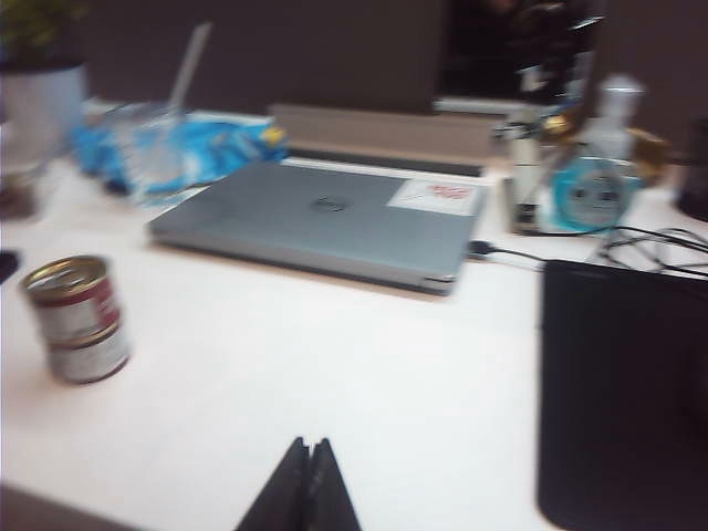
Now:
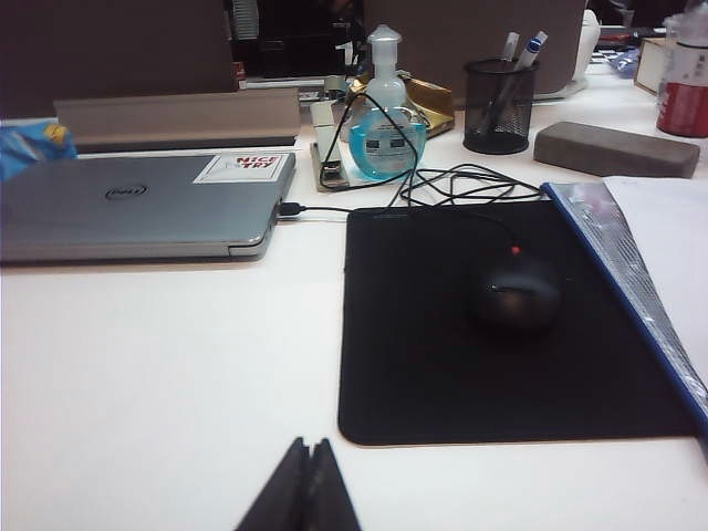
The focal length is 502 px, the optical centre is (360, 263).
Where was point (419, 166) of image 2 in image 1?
[621, 222]
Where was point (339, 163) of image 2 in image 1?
[536, 206]
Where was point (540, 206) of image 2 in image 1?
out of view
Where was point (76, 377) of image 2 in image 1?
[283, 379]
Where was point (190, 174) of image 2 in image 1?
[388, 196]
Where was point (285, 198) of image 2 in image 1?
[474, 235]
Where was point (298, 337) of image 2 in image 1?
[489, 391]
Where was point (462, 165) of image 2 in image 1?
[673, 229]
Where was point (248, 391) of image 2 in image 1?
[440, 436]
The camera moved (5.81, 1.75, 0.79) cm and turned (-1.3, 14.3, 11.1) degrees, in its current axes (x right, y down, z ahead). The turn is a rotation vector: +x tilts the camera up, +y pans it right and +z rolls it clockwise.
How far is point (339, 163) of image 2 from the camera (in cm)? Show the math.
Match in image 1: (536, 206)
Lens distortion: small
Without the rotation = (536, 206) rotated by (1.3, -14.3, -11.1) degrees = (391, 178)
Disparity in x = 391 - 339 = 52 px
Pixels from centre = 391 - 360 = 31 px
Depth = (focal length · move right - pixels from centre · move ahead) / disparity = (502 · 5.81 - 31 · 0.79) / 52 = (2916.62 - 24.49) / 52 = 2892.13 / 52 = 55.6 cm
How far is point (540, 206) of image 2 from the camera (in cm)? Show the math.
Match in image 1: out of view, so can't triangulate
Estimated depth ≈ 49.5 cm
